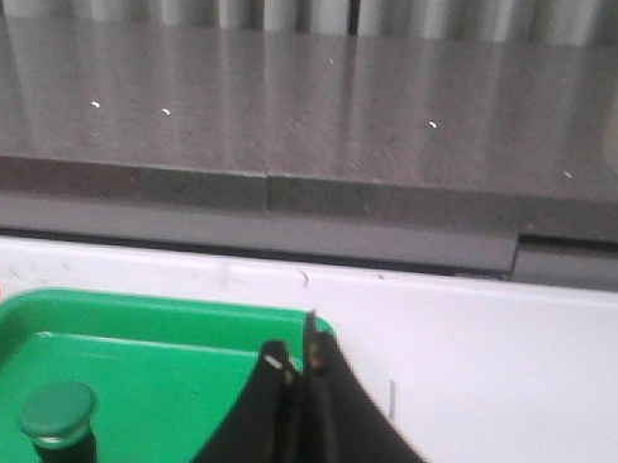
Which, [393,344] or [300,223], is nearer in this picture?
[393,344]

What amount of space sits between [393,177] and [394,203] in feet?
0.077

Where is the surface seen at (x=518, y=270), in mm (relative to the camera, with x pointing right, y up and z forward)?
(191, -35, 579)

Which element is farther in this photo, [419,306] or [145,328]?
[419,306]

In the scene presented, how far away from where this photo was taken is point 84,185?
0.577m

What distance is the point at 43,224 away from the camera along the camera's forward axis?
616 millimetres

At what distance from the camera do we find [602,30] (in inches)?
43.81

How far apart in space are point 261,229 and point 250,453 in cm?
51.1

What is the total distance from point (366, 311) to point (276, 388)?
0.444m

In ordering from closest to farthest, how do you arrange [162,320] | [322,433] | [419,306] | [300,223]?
[322,433], [162,320], [419,306], [300,223]

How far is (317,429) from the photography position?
8.6 cm

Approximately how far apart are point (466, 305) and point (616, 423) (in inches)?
5.78

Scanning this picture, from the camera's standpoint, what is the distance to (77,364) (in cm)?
45.9

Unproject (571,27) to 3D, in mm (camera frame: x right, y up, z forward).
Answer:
(461, 359, 1111)

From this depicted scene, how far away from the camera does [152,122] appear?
662 millimetres

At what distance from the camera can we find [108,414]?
0.417 metres

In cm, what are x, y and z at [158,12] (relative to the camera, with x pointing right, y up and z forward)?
(-26.0, 38.0, 106.7)

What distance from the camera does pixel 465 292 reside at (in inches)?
22.07

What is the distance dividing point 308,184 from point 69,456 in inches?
11.98

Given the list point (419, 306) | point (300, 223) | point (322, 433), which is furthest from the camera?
point (300, 223)

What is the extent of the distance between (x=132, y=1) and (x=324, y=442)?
1105mm

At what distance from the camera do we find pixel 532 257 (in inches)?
22.44

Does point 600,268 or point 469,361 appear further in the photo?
point 600,268
